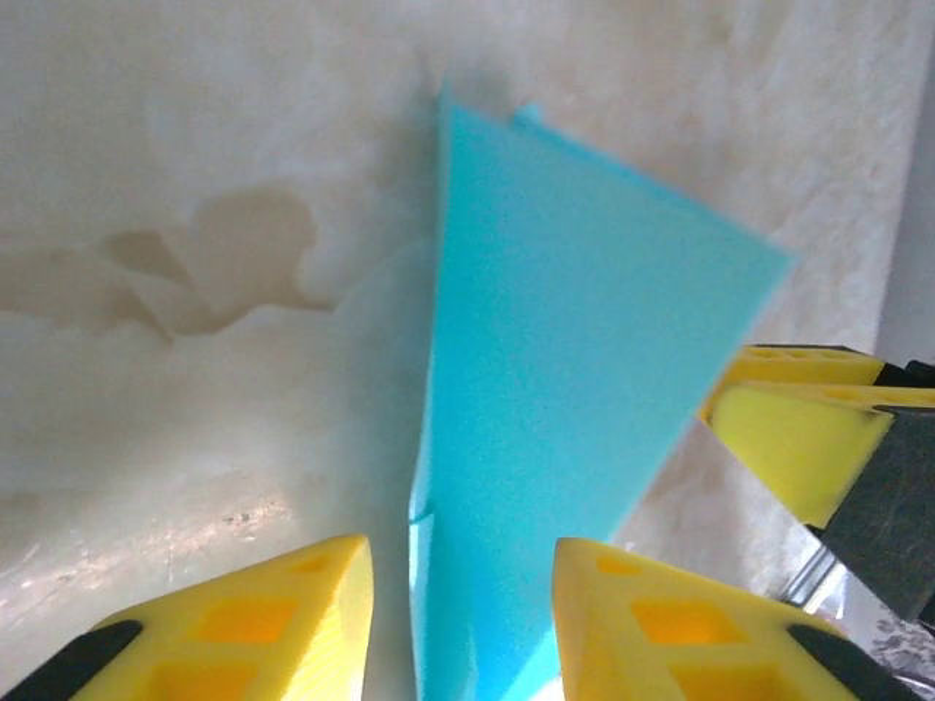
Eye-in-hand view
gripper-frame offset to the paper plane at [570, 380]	right by 24 millimetres, up by 9 millimetres and forward by 46 millimetres
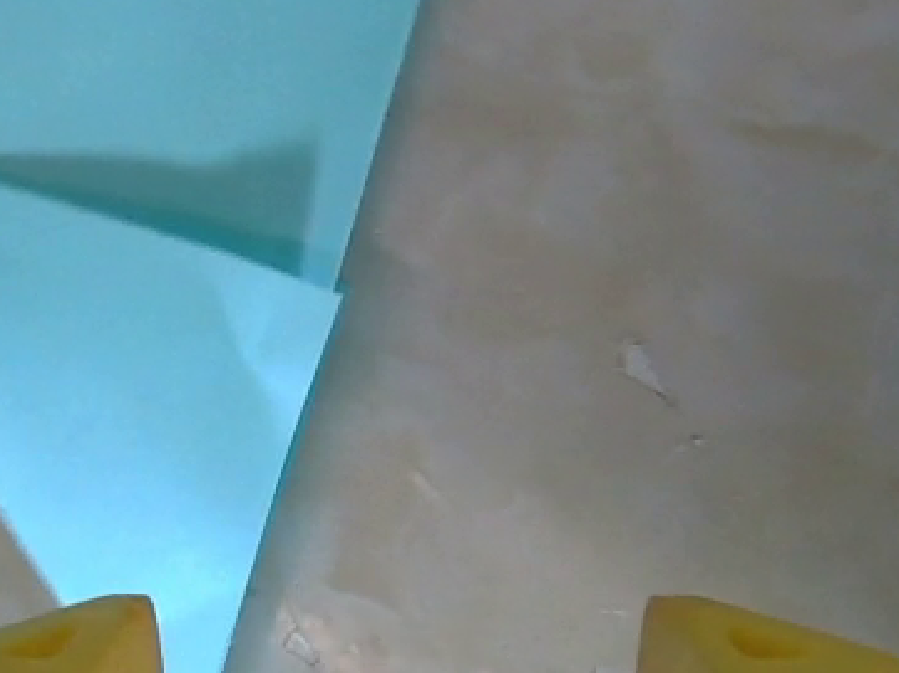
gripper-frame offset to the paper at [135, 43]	left by 45 millimetres, up by 35 millimetres and forward by 101 millimetres
